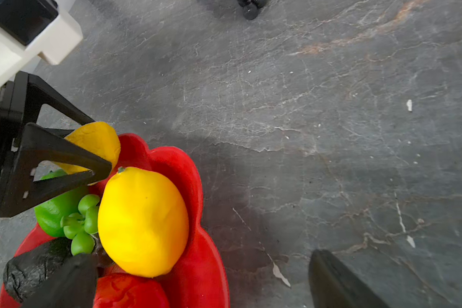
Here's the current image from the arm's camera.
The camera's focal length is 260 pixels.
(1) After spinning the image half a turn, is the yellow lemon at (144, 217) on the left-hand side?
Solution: No
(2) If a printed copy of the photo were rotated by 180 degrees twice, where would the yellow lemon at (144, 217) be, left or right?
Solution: Left
